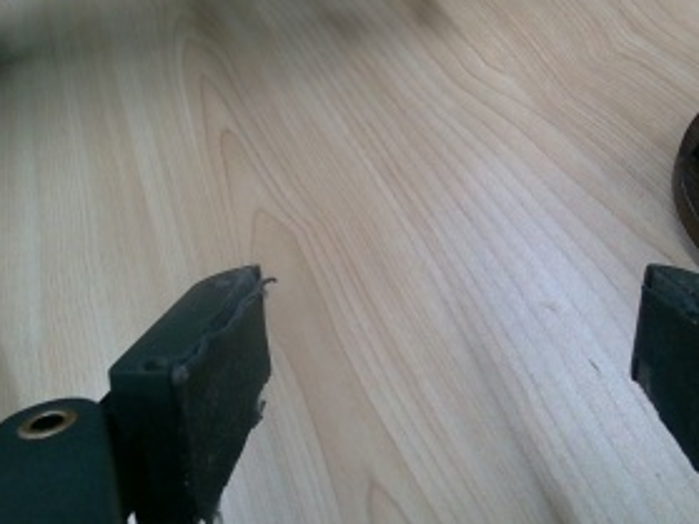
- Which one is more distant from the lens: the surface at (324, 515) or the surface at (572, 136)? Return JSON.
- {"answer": "surface at (572, 136)"}
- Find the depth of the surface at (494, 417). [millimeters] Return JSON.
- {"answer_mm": 169}
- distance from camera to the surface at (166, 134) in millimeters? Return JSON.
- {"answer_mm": 288}
